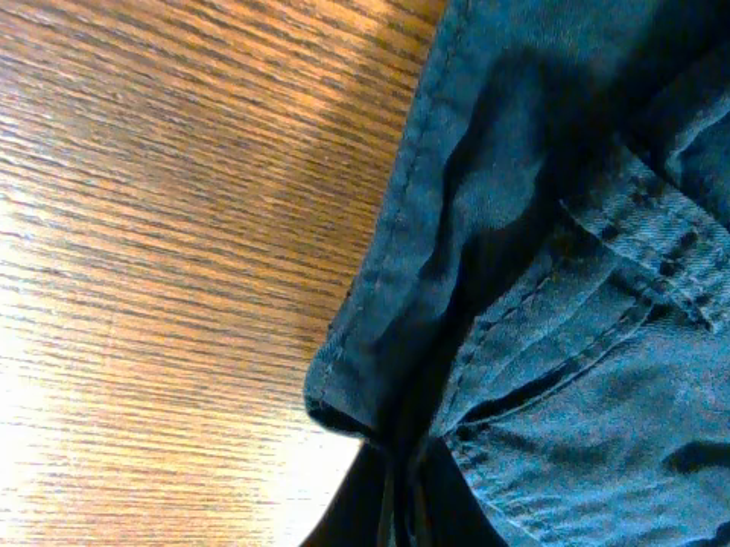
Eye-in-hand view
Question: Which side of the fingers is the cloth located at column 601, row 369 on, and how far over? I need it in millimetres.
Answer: Right 38 mm

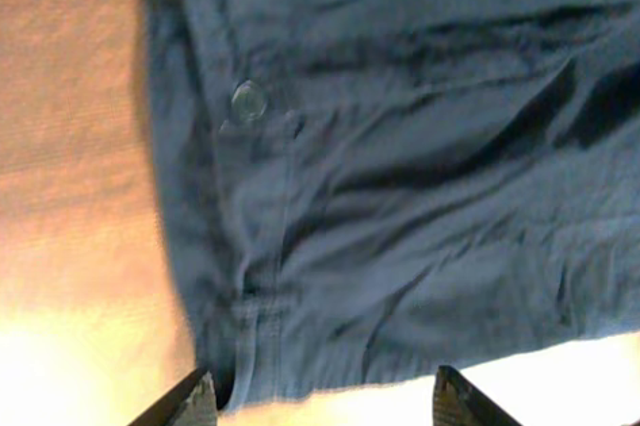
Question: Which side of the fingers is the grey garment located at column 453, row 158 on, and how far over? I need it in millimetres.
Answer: Right 81 mm

